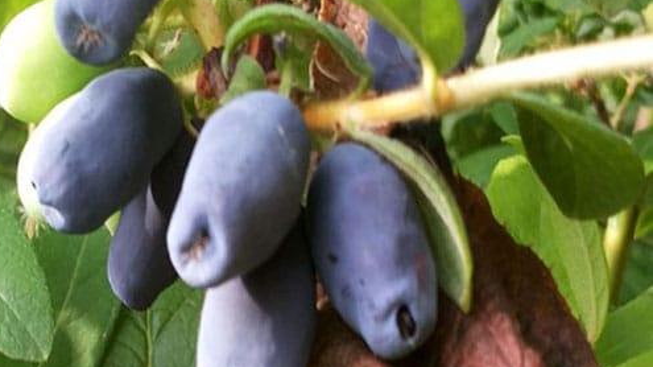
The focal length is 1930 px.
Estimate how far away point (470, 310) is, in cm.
16.5
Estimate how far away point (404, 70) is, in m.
0.169
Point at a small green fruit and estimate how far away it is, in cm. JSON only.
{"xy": [34, 65], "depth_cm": 19.4}
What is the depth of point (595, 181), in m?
0.184
